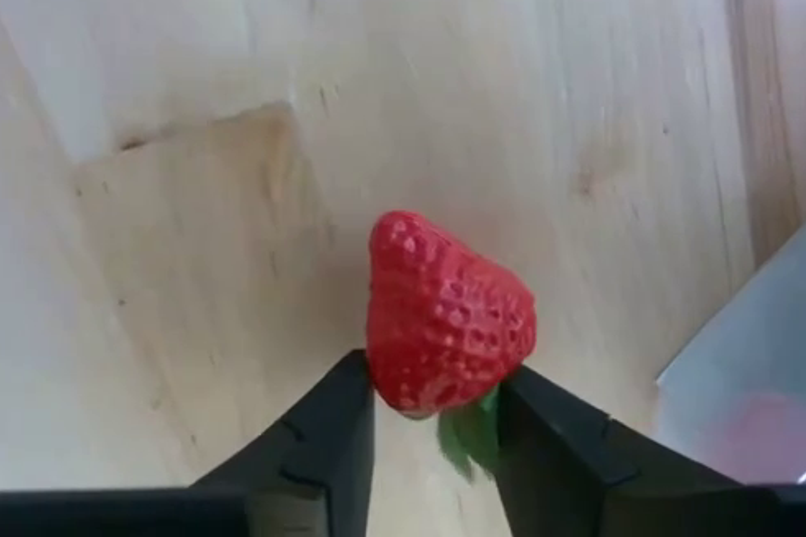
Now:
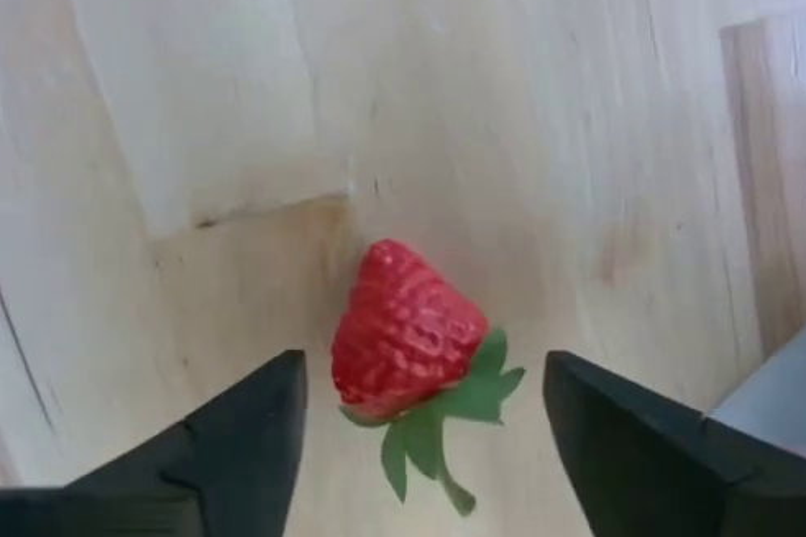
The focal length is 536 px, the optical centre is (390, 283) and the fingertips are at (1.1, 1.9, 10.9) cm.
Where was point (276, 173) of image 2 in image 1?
[207, 82]
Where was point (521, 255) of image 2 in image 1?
[488, 169]
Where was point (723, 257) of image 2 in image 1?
[713, 159]
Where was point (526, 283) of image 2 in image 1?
[495, 202]
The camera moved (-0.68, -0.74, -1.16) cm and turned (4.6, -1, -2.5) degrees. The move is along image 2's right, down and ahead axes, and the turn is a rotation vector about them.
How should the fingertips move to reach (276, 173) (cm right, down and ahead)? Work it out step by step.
Same point in image 1: (207, 82)
Lens distortion: small
Without the rotation = (207, 82) rotated by (-4.6, 1, 2.5) degrees = (230, 123)
Shift in y = 123 - 173 = -50 px
Pixels from centre = 123 - 283 = -160 px
Depth = (focal length * move down - pixels from centre * move ahead) / shift = (536 * (-0.74) - (-160) * (-1.16)) / (-50) = (-396.64 - 185.6) / (-50) = -582.24 / (-50) = 11.6 cm
Right of the camera = (x - centre x) * depth / focal length = (276 - 390) * 11.6 / 536 = -2.5 cm
Down from the camera = (y - centre y) * depth / focal length = (173 - 283) * 11.6 / 536 = -2.4 cm
From the fingertips = (right, down, depth) - fingertips = (-2.5, -2.4, 11.6) - (1.1, 1.9, 10.9) = (-3.6, -4.3, 0.7) cm
Would closing now pinch that exact spot? no
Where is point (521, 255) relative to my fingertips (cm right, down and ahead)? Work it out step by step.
Same point in image 1: (488, 169)
Lens distortion: small
Without the rotation = (488, 169) rotated by (-4.6, 1, 2.5) degrees = (500, 218)
Shift in y = 218 - 255 = -37 px
Pixels from centre = 218 - 283 = -65 px
Depth = (focal length * move down - pixels from centre * move ahead) / shift = (536 * (-0.74) - (-65) * (-1.16)) / (-37) = (-396.64 - 75.4) / (-37) = -472.04 / (-37) = 12.8 cm
Right of the camera = (x - centre x) * depth / focal length = (521 - 390) * 12.8 / 536 = 3.1 cm
Down from the camera = (y - centre y) * depth / focal length = (255 - 283) * 12.8 / 536 = -0.7 cm
From the fingertips = (right, down, depth) - fingertips = (3.1, -0.7, 12.8) - (1.1, 1.9, 10.9) = (2.0, -2.6, 1.9) cm
Would closing now pinch that exact spot? no
